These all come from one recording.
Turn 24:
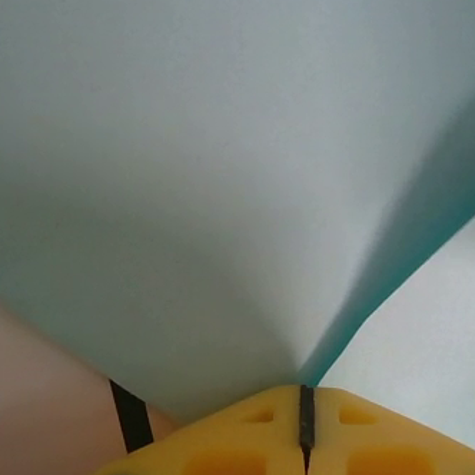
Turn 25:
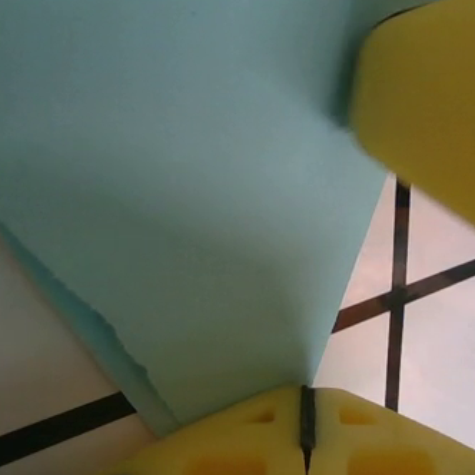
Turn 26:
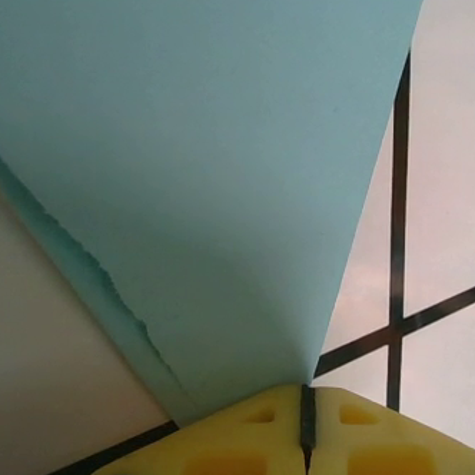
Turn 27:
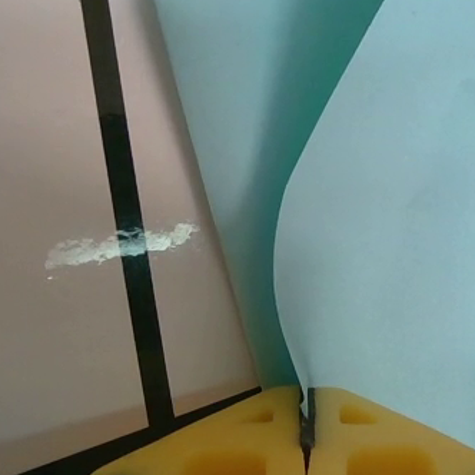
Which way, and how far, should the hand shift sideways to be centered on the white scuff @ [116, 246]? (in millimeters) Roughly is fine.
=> left 28 mm
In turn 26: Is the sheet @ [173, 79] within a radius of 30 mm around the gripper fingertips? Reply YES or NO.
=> NO
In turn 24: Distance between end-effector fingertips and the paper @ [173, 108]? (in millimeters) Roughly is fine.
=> 54 mm
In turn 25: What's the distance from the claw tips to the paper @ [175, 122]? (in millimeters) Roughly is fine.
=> 54 mm
